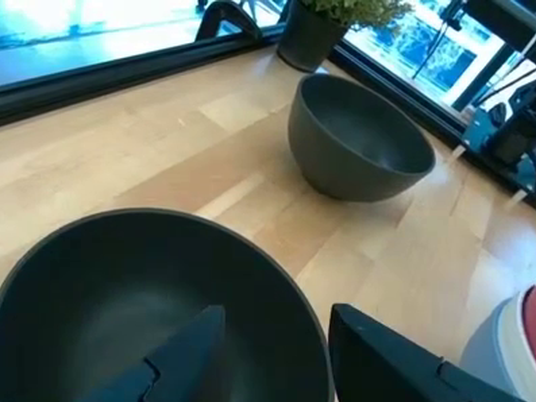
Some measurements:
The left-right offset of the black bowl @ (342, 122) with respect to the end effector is 10.7 centimetres to the right.
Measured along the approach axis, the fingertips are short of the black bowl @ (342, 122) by 41.2 centimetres.
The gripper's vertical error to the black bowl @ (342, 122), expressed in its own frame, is 2.1 centimetres up.
